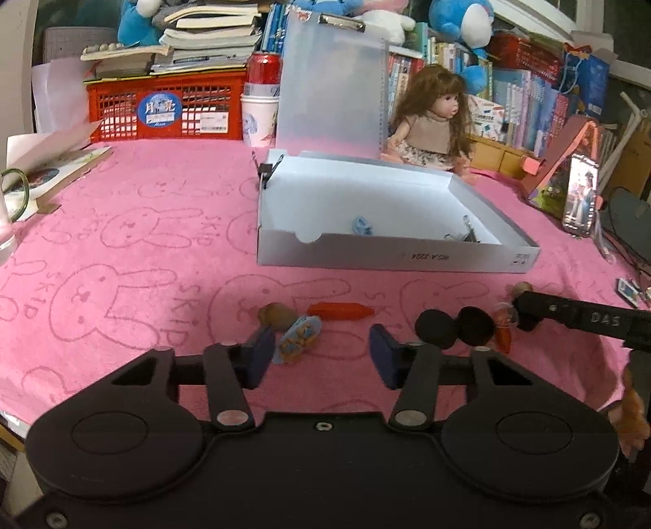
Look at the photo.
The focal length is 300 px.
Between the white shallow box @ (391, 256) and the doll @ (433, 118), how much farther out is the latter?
The front-to-back separation from the white shallow box @ (391, 256) back to the doll @ (433, 118) is 29.5 centimeters.
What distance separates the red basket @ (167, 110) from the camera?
The depth of the red basket @ (167, 110) is 52.7 centimeters.
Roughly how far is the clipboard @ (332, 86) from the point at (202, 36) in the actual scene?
The estimated distance from the point at (202, 36) to the clipboard @ (332, 86) is 28.7 centimeters.
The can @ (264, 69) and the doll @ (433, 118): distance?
A string stretched from the can @ (264, 69) to the doll @ (433, 118) would measure 34.6 centimeters.
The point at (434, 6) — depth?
The point at (434, 6) has a depth from the camera of 53.4 centimeters.
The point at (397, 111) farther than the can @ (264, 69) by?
Along the optical axis, the point at (397, 111) is offset behind the can @ (264, 69) by 12.2 centimeters.
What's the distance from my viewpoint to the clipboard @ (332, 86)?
The camera depth at the clipboard @ (332, 86) is 53.5 centimeters.
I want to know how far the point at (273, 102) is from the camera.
Looking through the camera, the point at (273, 102) is about 50.3 centimeters away.
